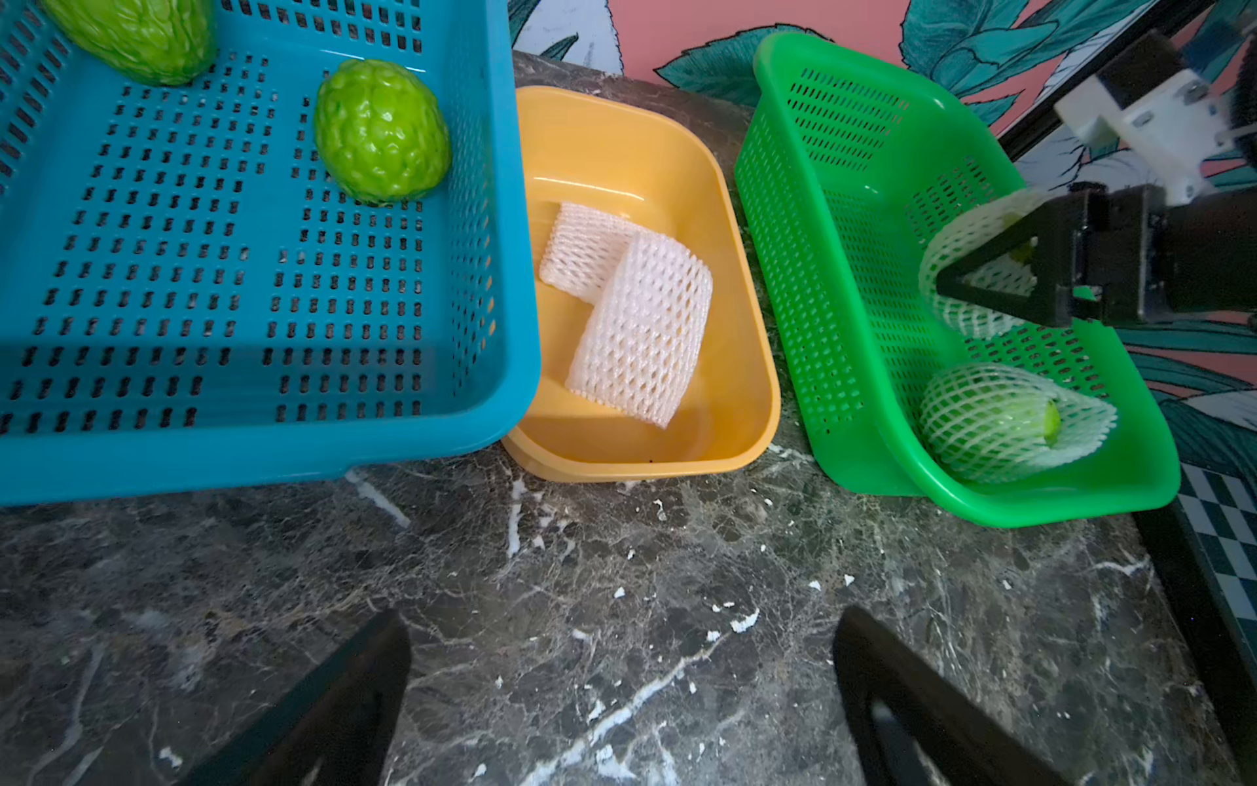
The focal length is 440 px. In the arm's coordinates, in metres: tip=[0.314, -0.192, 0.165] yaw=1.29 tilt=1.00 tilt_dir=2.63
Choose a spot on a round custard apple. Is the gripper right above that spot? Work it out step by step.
Round custard apple: at (382, 135)
Going straight down, the gripper lands at: (517, 633)
Error right in the picture ≈ -0.105 m
Error up in the picture ≈ 0.223 m
Picture right, in the arm's axes = (cos(yaw), sin(yaw)) = (cos(1.29), sin(1.29)) = (0.277, 0.961)
Picture up, in the arm's axes = (-sin(yaw), cos(yaw)) = (-0.961, 0.277)
Move = error right × picture right + error up × picture up = -0.105 × (0.277, 0.961) + 0.223 × (-0.961, 0.277) = (-0.243, -0.039) m
Goal = tip + move = (0.314, -0.192) + (-0.243, -0.039) = (0.071, -0.231) m
Distance to move = √((-0.243)² + (-0.039)²) = 0.246 m
Lined up (within 0.02 m)? 0.246 ≥ 0.02, so no
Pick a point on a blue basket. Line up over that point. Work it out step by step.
Blue basket: at (246, 329)
Going straight down, the gripper lands at: (517, 633)
Error right in the picture ≈ -0.156 m
Error up in the picture ≈ 0.132 m
Picture right, in the arm's axes = (cos(yaw), sin(yaw)) = (cos(1.29), sin(1.29)) = (0.277, 0.961)
Picture up, in the arm's axes = (-sin(yaw), cos(yaw)) = (-0.961, 0.277)
Move = error right × picture right + error up × picture up = -0.156 × (0.277, 0.961) + 0.132 × (-0.961, 0.277) = (-0.170, -0.113) m
Goal = tip + move = (0.314, -0.192) + (-0.170, -0.113) = (0.144, -0.305) m
Distance to move = √((-0.170)² + (-0.113)²) = 0.204 m
Lined up before moving (within 0.02 m)? 0.204 ≥ 0.02, so no
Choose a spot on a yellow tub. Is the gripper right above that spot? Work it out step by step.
Yellow tub: at (609, 156)
Going straight down, the gripper lands at: (517, 633)
Error right in the picture ≈ 0.031 m
Error up in the picture ≈ 0.295 m
Picture right, in the arm's axes = (cos(yaw), sin(yaw)) = (cos(1.29), sin(1.29)) = (0.277, 0.961)
Picture up, in the arm's axes = (-sin(yaw), cos(yaw)) = (-0.961, 0.277)
Move = error right × picture right + error up × picture up = 0.031 × (0.277, 0.961) + 0.295 × (-0.961, 0.277) = (-0.275, 0.112) m
Goal = tip + move = (0.314, -0.192) + (-0.275, 0.112) = (0.039, -0.080) m
Distance to move = √((-0.275)² + 0.112²) = 0.297 m
Lined up (within 0.02 m)? 0.297 ≥ 0.02, so no
